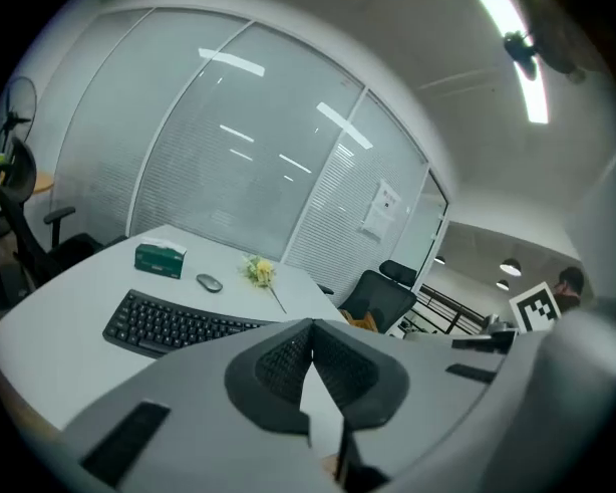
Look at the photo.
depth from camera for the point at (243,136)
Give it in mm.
720 mm
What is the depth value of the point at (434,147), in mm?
1228 mm
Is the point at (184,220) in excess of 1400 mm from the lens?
No
